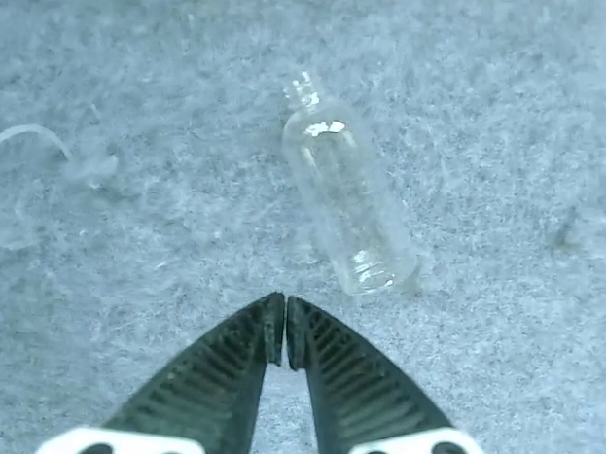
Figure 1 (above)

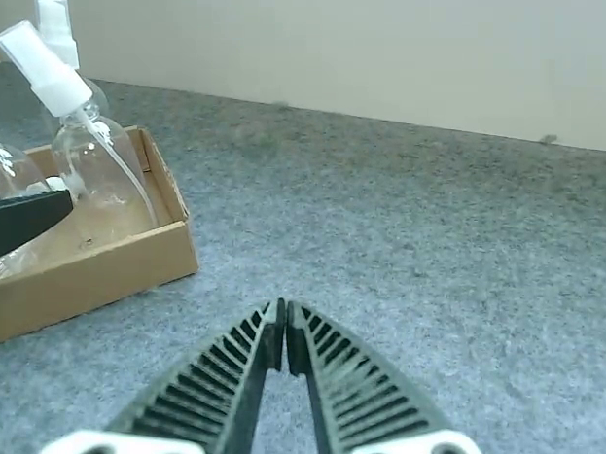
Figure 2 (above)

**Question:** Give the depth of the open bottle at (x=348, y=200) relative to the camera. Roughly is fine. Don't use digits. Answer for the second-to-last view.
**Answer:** Two hundred forty-one millimetres

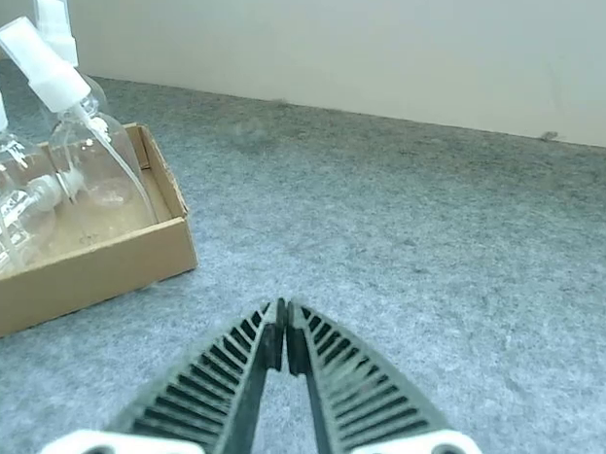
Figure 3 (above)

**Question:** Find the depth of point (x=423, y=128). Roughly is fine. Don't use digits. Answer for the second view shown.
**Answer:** Four hundred twenty-four millimetres

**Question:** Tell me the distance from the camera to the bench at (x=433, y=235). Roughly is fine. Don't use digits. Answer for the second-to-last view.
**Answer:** Three hundred one millimetres

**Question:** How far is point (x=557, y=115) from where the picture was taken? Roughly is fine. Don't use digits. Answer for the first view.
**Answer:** Two hundred thirty millimetres

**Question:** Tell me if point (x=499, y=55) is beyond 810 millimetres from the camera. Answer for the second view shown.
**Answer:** No

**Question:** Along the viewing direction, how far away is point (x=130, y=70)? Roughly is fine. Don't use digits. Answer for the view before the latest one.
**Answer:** Five hundred forty-three millimetres

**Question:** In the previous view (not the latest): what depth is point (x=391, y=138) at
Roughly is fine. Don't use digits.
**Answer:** Four hundred eleven millimetres

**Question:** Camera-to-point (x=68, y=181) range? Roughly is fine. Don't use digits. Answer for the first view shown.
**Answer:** Two hundred forty-three millimetres

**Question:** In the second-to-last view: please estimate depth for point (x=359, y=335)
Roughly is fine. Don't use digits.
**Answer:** Two hundred forty millimetres

